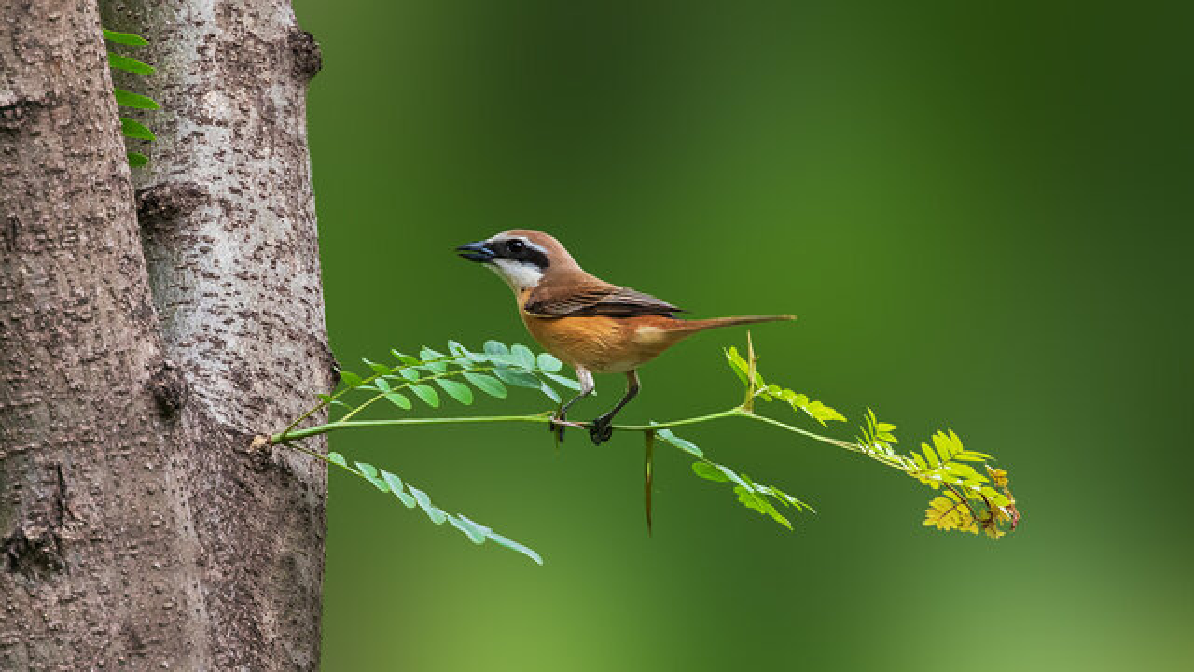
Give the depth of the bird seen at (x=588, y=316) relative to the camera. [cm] 118.4 cm
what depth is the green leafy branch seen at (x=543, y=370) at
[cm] 107.8 cm
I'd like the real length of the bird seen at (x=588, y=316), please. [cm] 19.2 cm
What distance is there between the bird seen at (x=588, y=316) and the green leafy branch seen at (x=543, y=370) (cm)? 11.3 cm
